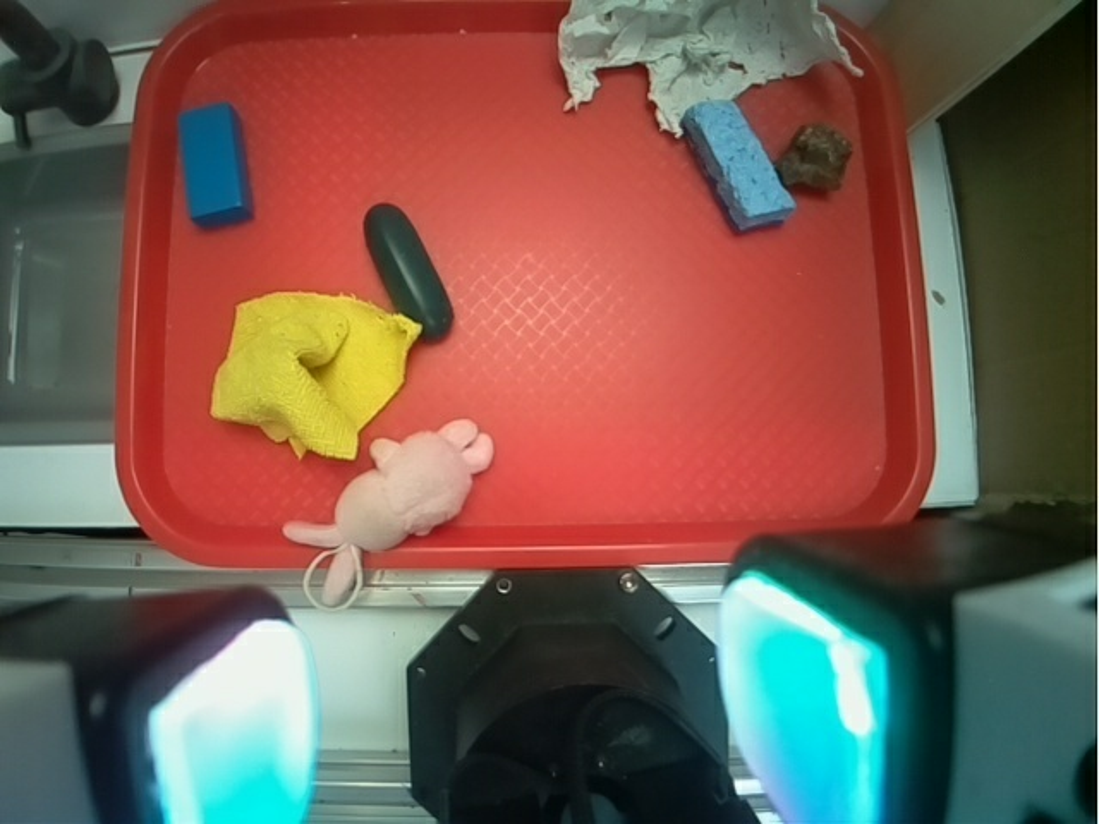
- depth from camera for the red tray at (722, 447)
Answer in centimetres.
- Roughly 29.1 centimetres.
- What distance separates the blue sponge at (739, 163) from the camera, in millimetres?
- Roughly 287 millimetres.
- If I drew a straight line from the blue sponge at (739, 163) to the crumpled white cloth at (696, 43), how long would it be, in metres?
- Roughly 0.072 metres.
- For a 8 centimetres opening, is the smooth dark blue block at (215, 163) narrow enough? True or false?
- True.
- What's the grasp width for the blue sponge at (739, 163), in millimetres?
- Roughly 32 millimetres.
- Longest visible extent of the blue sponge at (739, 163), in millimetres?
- Roughly 75 millimetres.
